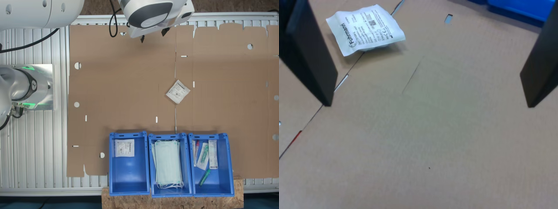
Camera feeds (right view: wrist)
**Question:** Tell me if the cotton packet located at (365,28) would slide into a 6 centimetres opening without touching the sides. True or false?
**Answer:** false

**Question:** Along the viewing direction, how far away is the cotton packet located at (365,28)? Report lengths in centimeters.
**Answer:** 35.3 centimetres

